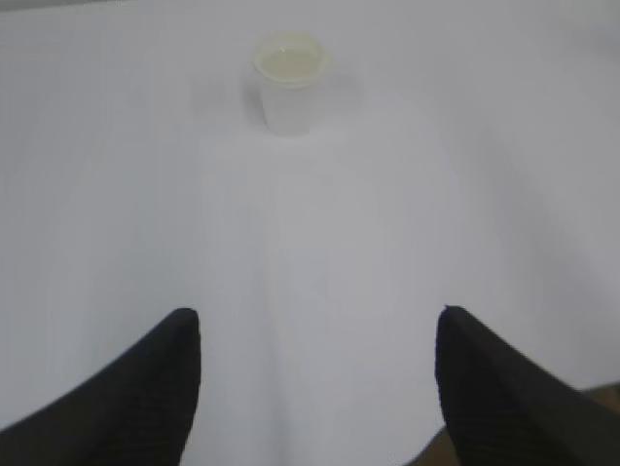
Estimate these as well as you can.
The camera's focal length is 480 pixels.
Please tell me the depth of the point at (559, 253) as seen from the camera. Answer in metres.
That's 0.426 meters.
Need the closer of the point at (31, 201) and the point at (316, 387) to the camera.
The closer one is the point at (316, 387).
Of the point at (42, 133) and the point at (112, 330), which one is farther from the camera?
The point at (42, 133) is further.
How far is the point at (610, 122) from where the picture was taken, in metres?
Around 0.512 meters.
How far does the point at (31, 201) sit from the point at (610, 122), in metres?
Somewhere around 0.591 meters.
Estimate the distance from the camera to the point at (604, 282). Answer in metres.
Estimated at 0.412 meters.
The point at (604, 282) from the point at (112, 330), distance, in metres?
Roughly 0.410 meters.
